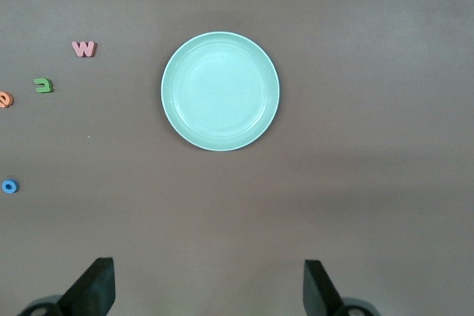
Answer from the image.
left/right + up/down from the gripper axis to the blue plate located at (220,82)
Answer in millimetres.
left by 7, up by 129
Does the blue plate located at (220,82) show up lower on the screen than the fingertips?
no
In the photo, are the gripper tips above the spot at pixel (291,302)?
yes
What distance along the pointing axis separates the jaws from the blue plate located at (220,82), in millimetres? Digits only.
408
